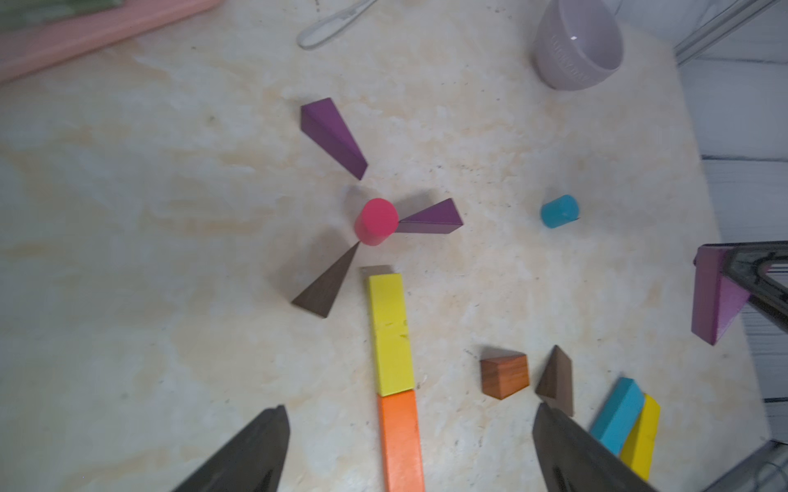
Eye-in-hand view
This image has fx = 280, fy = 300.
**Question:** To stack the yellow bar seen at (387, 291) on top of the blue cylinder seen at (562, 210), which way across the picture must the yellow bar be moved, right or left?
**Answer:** Right

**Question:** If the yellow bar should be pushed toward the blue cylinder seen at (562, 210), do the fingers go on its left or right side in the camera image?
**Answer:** Left

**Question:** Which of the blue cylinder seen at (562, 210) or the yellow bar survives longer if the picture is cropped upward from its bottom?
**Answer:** The blue cylinder

